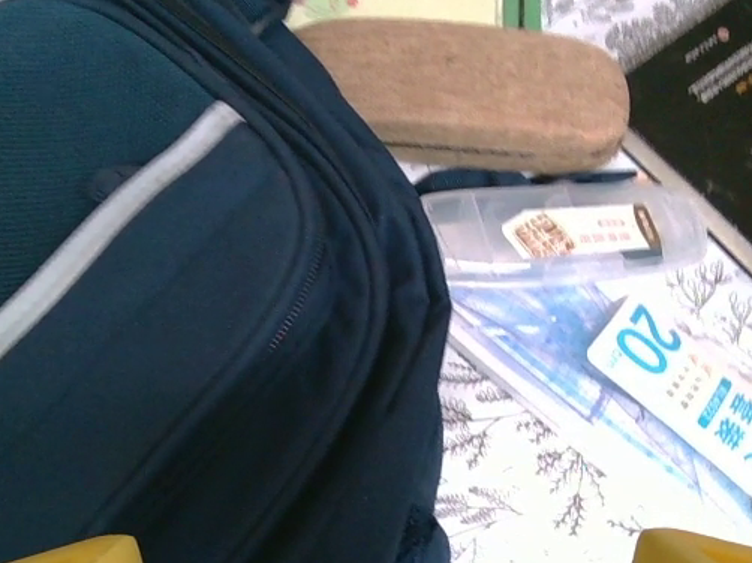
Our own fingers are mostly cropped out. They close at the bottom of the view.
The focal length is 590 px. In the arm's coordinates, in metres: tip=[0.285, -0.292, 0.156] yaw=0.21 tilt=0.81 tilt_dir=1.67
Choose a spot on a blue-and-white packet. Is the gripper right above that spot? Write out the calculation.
Blue-and-white packet: at (731, 420)
Where the gripper would land: (358, 558)
Error right in the picture: about 0.168 m
Error up in the picture: about 0.054 m
Picture right, in the arm's axes = (cos(yaw), sin(yaw)) = (cos(0.21), sin(0.21)) = (0.978, 0.208)
Picture up, in the arm's axes = (-sin(yaw), cos(yaw)) = (-0.208, 0.978)
Move = error right * picture right + error up * picture up = 0.168 * (0.978, 0.208) + 0.054 * (-0.208, 0.978) = (0.153, 0.088) m
New position = tip + move = (0.285, -0.292) + (0.153, 0.088) = (0.438, -0.204) m
Length of the move = sqrt(0.153^2 + 0.088^2) = 0.177 m
Lined up (within 0.02 m)? 0.177 >= 0.02, so no
